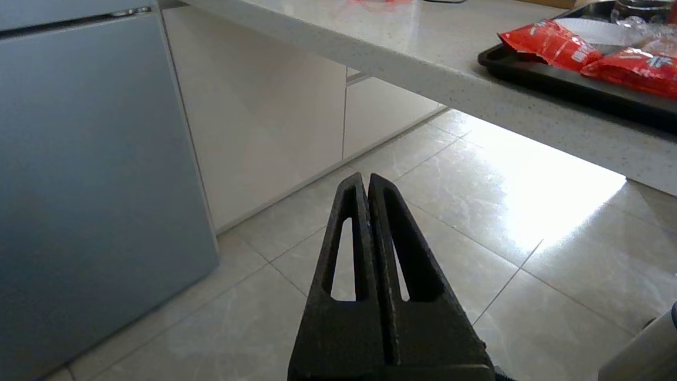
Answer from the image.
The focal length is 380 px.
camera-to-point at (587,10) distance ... 55.9 cm
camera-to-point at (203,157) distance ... 101.5 cm
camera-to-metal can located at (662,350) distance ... 87.9 cm
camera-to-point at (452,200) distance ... 148.1 cm
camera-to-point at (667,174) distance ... 27.7 cm
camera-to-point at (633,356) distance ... 94.5 cm
